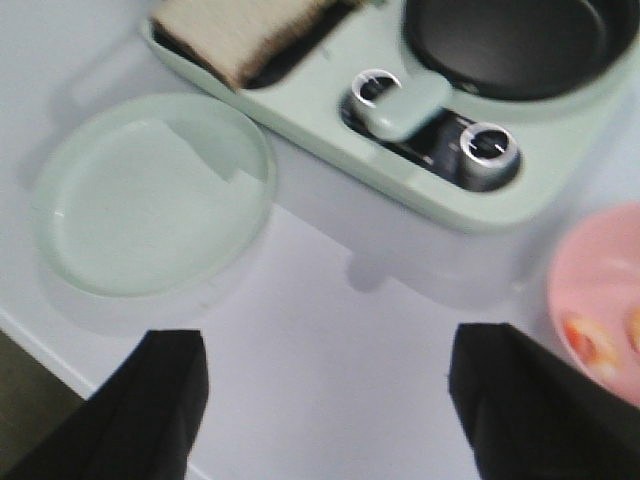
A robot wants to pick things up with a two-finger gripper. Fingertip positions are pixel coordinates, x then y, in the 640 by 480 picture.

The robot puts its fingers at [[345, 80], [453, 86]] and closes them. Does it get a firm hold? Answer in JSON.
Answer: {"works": false, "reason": "slips"}

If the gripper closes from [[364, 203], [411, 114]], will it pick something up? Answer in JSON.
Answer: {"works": false, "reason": "finger_hits_object"}

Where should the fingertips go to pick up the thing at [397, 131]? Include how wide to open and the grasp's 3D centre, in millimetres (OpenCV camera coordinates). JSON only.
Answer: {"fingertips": [[369, 96], [444, 164]], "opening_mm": 74, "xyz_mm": [58, -66, 326]}

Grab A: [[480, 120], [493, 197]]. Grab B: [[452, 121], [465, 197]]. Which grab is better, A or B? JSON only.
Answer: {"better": "A", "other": "slips"}

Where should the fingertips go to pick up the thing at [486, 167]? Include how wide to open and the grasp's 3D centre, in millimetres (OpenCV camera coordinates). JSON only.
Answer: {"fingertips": [[447, 162], [518, 160]], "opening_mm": 44, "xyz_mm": [106, -43, 316]}

